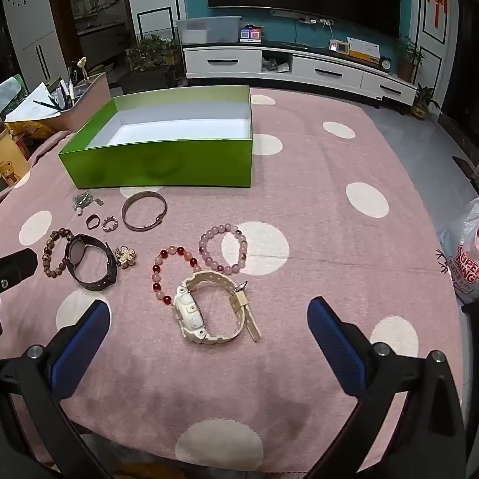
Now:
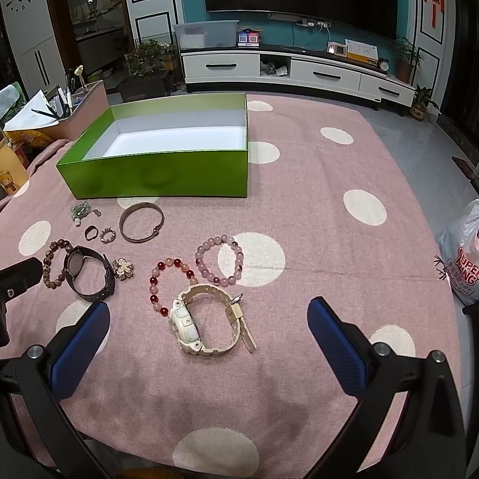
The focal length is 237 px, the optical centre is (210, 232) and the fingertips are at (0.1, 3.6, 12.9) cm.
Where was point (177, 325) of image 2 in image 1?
[181, 312]
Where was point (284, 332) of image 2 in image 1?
[289, 321]
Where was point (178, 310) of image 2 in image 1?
[182, 297]
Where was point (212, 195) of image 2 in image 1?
[216, 184]
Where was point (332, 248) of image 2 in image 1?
[336, 239]
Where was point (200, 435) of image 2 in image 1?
[203, 426]
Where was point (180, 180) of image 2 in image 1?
[184, 170]
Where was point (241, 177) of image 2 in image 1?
[245, 167]
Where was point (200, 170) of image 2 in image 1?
[205, 159]
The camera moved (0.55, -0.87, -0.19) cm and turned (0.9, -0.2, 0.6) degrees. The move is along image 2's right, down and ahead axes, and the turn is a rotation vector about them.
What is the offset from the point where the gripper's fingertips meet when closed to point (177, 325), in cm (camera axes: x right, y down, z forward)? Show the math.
In image 1: (181, 312)
Lens distortion: small
Without the rotation = (181, 312) rotated by (-0.9, 0.2, -0.6) degrees = (183, 316)
Shift in y = 316 - 325 = -9 px, too small to triangulate
Depth by eye: about 17.7 cm
Right of the camera: about -2.6 cm
Down from the camera: about 7.4 cm
Offset = (right, down, depth) - fingertips = (-2.6, 7.4, 17.7) - (0.1, 3.6, 12.9) = (-2.7, 3.8, 4.8) cm
Between the fingers? no
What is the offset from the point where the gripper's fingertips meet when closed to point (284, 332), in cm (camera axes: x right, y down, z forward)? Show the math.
In image 1: (289, 321)
Lens distortion: too large to triangulate
Depth by eye: about 20.1 cm
Right of the camera: about 7.0 cm
Down from the camera: about 9.4 cm
Offset = (right, down, depth) - fingertips = (7.0, 9.4, 20.1) - (0.1, 3.6, 12.9) = (6.9, 5.8, 7.2) cm
Between the fingers? no
